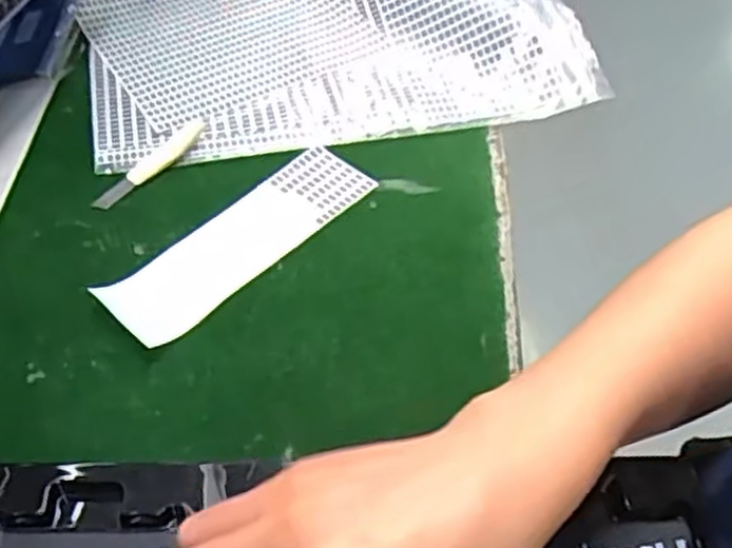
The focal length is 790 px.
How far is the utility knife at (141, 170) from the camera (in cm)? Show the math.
Edge pixels: (94, 208), (204, 123)
Actual size across the line of sight ≈ 8.7 cm
Size in pixels = sqrt((204 - 94)^2 + (208 - 123)^2) = 139 px
Distance from the camera = focal length * actual size / size in pixels = 790 * 8.7 / 139 = 49.4 cm
